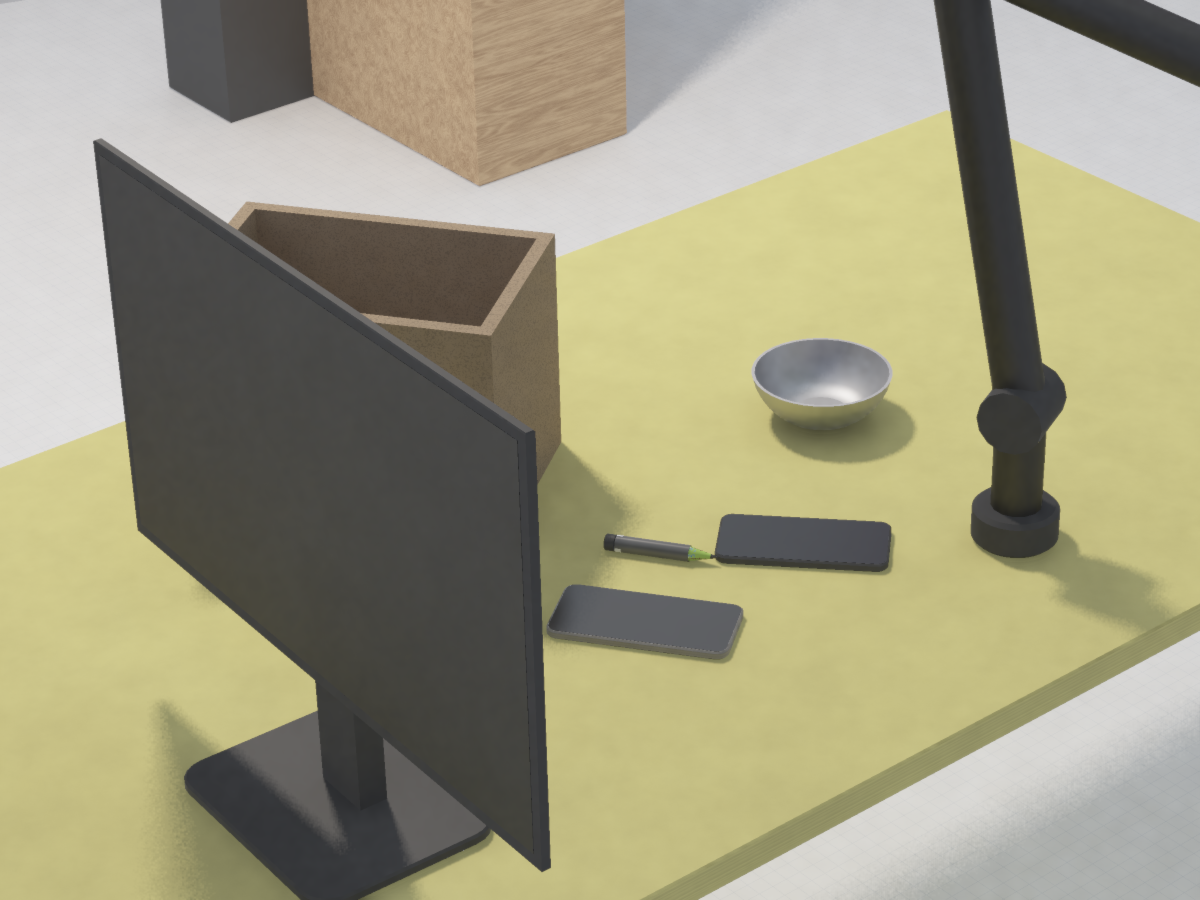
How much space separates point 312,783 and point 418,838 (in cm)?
11.4

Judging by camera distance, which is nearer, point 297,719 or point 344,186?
point 297,719

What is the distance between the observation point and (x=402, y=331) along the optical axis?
2635 mm

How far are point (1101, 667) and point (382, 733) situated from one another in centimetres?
65.2

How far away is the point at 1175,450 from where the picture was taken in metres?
2.85

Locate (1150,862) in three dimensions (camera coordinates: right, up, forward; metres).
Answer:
(0.637, -0.477, 3.530)

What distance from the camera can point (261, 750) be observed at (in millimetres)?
2458

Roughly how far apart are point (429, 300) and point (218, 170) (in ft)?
7.97

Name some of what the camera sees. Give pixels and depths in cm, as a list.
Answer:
- phone [803, 542]: 271.4 cm
- marker [654, 548]: 270.4 cm

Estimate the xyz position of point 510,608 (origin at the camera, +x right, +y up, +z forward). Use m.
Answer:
(-0.060, -0.107, 2.056)

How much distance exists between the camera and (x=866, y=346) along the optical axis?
2.94 meters

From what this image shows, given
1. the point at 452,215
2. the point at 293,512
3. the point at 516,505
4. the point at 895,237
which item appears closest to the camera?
the point at 516,505

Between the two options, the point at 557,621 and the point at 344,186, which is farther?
the point at 344,186

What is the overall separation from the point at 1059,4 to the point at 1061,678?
0.56 m

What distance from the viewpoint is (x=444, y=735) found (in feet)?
7.22

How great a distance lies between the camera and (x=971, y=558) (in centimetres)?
270.1

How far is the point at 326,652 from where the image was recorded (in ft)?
7.61

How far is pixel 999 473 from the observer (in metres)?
2.68
